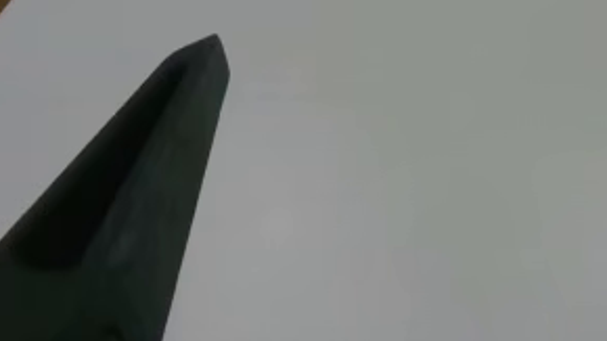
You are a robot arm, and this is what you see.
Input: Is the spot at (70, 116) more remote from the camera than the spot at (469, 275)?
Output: Yep.
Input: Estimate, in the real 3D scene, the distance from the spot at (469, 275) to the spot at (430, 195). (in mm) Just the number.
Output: 41
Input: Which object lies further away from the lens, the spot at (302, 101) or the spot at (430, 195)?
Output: spot at (302, 101)
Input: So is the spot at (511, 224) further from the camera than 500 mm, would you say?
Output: Nope.
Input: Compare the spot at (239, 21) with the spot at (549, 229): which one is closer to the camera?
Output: spot at (549, 229)
